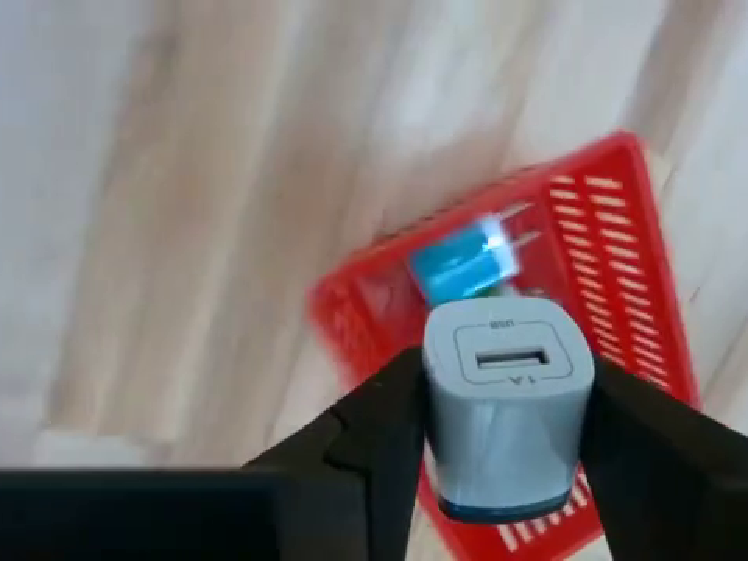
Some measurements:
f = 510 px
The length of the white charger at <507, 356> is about 4 cm.
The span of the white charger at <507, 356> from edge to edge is 3 cm.
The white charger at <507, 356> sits 9 cm from the camera.
